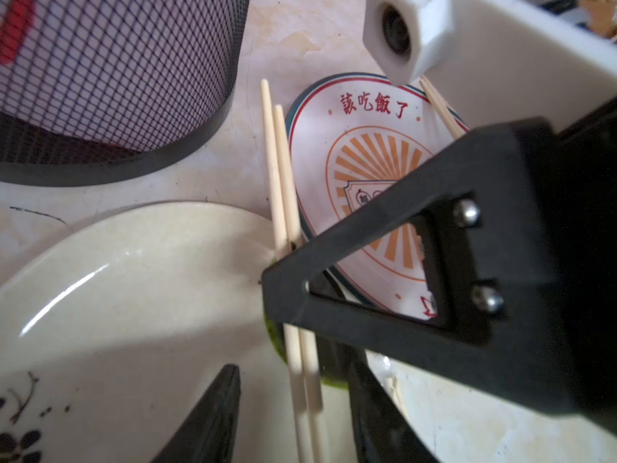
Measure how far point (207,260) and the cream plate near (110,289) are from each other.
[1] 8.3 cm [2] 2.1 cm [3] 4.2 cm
[3] 4.2 cm
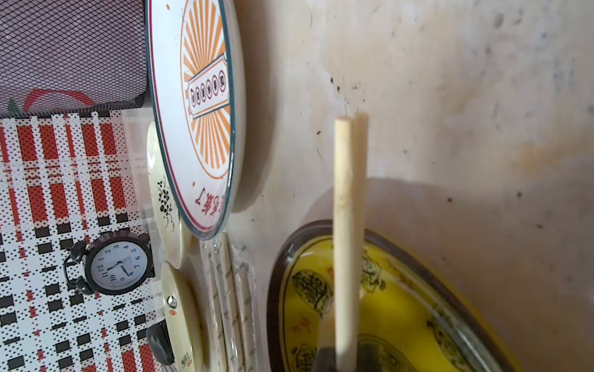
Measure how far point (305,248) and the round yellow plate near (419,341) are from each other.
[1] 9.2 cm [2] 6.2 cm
[2] 6.2 cm
